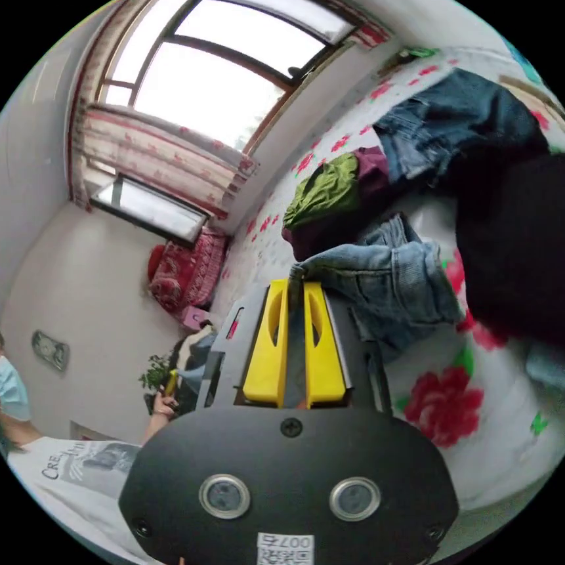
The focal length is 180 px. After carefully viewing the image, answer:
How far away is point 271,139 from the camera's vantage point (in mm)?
1216

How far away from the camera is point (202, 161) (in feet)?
4.262

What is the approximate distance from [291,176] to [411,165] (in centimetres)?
109.0

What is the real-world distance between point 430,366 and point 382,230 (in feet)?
0.912

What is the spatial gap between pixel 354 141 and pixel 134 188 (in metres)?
2.311

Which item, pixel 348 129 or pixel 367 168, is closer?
pixel 367 168

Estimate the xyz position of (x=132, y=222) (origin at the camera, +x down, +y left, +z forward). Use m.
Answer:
(-0.613, 1.533, 1.466)

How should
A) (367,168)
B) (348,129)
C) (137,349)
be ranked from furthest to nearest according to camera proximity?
(137,349) → (348,129) → (367,168)

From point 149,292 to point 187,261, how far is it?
1.689 feet

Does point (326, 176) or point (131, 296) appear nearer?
point (326, 176)

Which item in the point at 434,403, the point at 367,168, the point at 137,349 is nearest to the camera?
the point at 434,403

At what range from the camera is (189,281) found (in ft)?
5.283

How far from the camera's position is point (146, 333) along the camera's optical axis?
1553 mm

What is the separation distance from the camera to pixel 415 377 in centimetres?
22.2

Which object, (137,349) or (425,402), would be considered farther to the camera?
(137,349)

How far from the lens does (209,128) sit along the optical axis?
3.943 feet

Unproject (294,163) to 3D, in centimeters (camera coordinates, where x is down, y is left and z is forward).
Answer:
(-92.3, -8.9, 127.0)

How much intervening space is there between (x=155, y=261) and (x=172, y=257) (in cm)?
18.7

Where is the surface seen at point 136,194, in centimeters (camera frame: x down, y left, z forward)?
(-102.0, 169.4, 160.4)

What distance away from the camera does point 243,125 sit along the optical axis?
120.7cm

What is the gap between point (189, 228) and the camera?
1.809m

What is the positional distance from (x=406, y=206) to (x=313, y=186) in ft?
0.886

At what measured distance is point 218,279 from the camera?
175.6cm
